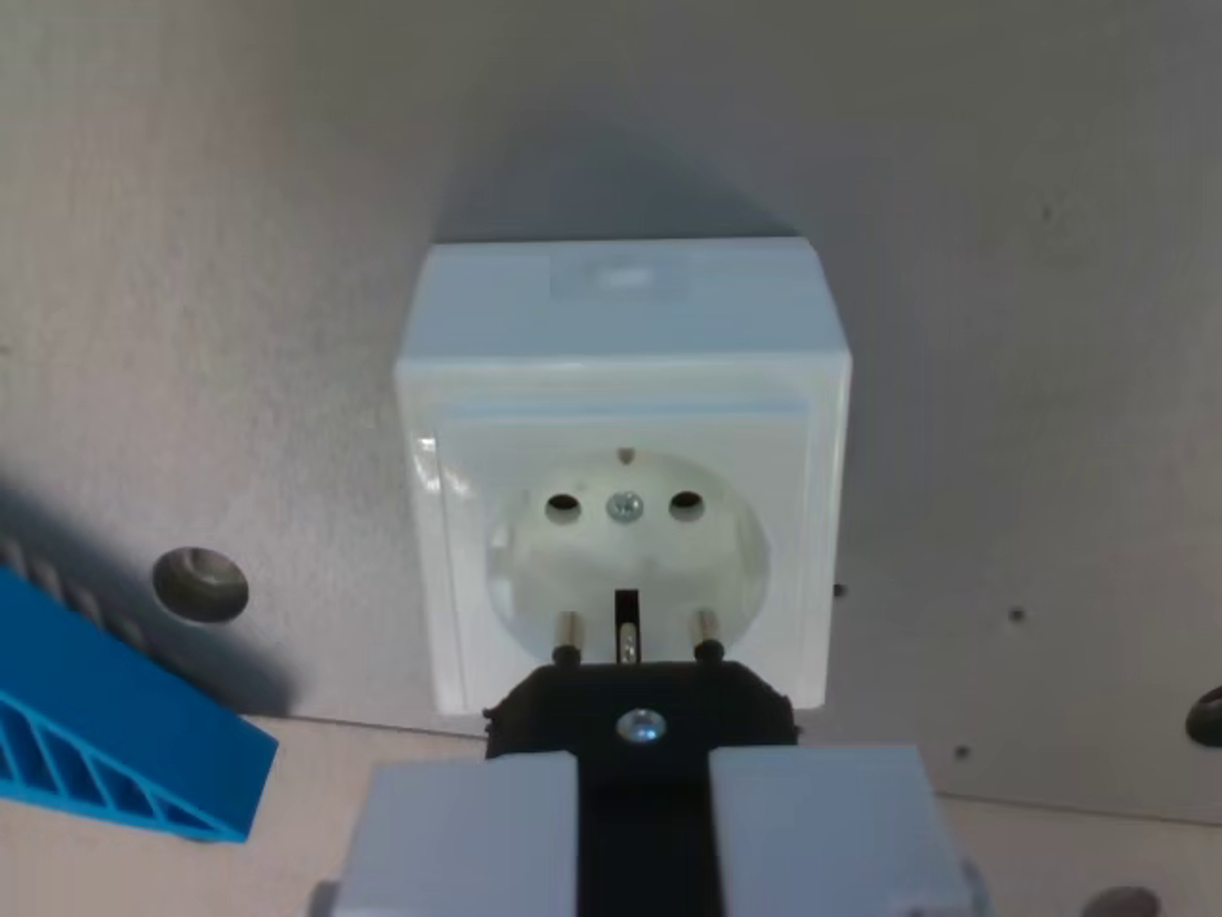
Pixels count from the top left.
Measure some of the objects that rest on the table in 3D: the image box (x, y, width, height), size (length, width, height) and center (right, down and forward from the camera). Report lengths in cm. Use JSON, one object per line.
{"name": "white power socket", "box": [395, 239, 457, 475], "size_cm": [6.0, 5.8, 5.1], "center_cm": [0.3, 0.0, 18.4]}

